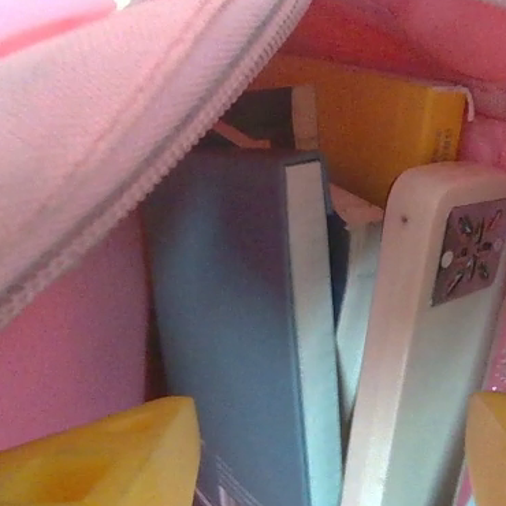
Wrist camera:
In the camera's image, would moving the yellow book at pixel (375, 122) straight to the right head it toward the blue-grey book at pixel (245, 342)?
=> no
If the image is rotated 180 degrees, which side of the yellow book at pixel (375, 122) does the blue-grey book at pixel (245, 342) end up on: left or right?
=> right
